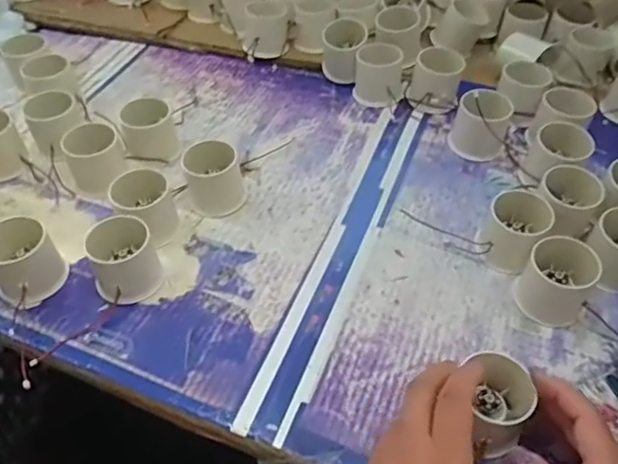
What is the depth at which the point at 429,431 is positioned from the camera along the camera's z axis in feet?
1.007

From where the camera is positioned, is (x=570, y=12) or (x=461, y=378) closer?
(x=461, y=378)

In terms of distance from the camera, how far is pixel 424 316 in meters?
0.443

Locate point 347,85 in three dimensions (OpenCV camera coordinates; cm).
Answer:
(4.5, -17.1, 63.7)

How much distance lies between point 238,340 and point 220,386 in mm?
40

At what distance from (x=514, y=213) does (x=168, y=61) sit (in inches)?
18.11

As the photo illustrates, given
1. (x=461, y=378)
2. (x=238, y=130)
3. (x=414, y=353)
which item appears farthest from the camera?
(x=238, y=130)

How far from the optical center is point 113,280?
442mm

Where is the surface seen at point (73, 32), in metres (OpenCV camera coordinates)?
(-0.313, -0.264, 0.726)

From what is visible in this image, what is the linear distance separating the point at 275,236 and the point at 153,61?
1.096 feet

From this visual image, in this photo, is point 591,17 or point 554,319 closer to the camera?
point 554,319

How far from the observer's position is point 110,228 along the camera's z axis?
43.7 cm

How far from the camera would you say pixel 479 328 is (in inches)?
17.18

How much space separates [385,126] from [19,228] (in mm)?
365

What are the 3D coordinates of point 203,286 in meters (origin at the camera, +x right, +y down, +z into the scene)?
(-0.089, 0.046, 0.463)

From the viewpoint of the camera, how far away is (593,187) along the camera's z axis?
0.478 m

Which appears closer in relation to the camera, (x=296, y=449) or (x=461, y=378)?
(x=461, y=378)

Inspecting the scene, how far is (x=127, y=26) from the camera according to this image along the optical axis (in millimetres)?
714

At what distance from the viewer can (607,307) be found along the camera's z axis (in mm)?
451

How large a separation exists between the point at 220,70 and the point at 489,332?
0.448 m

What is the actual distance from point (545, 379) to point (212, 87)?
1.600 feet

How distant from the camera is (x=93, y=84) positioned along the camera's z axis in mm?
649

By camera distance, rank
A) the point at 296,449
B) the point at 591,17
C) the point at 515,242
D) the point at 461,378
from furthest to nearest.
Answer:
1. the point at 591,17
2. the point at 515,242
3. the point at 296,449
4. the point at 461,378
